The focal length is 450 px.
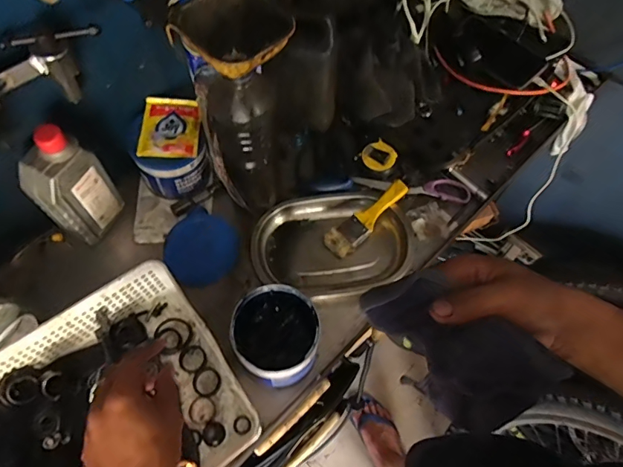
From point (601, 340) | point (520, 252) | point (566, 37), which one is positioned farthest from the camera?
point (520, 252)

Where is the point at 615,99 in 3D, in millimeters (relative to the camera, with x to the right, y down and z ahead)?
(543, -240, 809)

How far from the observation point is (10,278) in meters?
0.623

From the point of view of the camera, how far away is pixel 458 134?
2.192 feet

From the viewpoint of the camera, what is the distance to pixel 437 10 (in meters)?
0.759

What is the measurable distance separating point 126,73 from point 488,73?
1.741ft

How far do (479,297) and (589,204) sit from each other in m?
0.840

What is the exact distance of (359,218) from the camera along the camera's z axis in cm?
64.5

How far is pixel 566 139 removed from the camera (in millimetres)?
799

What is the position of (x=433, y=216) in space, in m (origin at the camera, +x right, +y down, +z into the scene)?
(0.183, -0.025, 0.676)

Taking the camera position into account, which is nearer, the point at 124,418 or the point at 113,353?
the point at 124,418

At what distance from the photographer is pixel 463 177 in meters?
0.703

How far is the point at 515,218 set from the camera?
3.615 feet

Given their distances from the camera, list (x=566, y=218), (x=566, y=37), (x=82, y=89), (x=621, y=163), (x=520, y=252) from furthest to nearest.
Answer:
(x=520, y=252), (x=566, y=218), (x=621, y=163), (x=566, y=37), (x=82, y=89)

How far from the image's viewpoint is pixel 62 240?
25.30 inches

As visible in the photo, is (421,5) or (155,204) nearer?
(155,204)

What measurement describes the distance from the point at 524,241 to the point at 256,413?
0.976 m

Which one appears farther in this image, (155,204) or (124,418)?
(155,204)

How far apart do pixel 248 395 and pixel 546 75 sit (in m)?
0.662

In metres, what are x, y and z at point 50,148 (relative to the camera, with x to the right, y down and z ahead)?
(-0.296, -0.097, 0.513)

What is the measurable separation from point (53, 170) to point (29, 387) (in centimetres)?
25.8

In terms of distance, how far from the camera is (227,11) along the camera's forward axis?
1.474ft

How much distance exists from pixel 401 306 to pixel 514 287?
0.278ft
